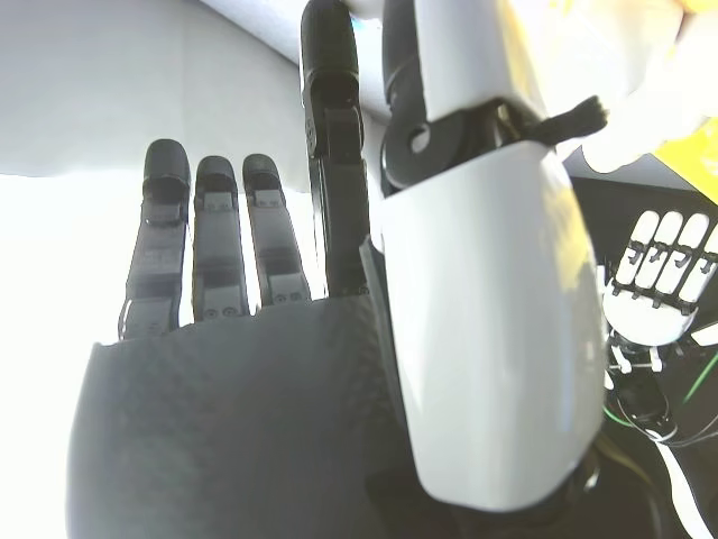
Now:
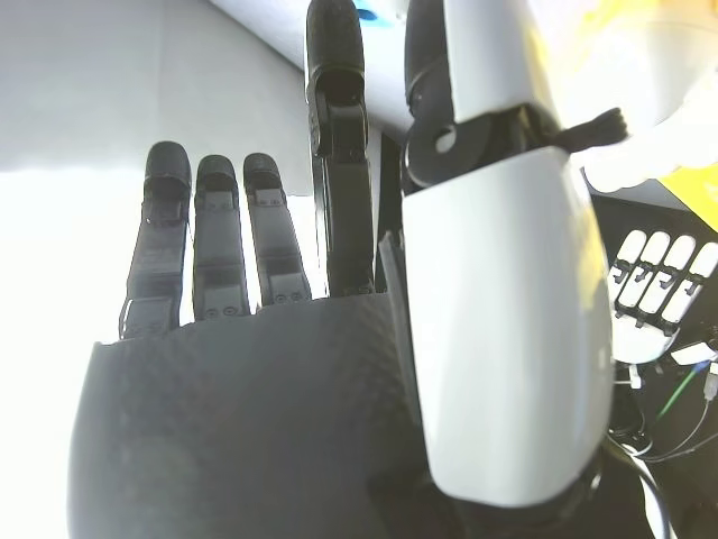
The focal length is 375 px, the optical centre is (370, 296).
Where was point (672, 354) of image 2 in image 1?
[692, 335]
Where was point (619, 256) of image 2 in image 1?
[633, 237]
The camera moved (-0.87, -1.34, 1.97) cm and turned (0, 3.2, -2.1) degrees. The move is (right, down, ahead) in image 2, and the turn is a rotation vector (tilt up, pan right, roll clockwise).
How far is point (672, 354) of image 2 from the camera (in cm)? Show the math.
In image 1: (692, 335)
Lens distortion: too large to triangulate
Depth ≈ 57.0 cm
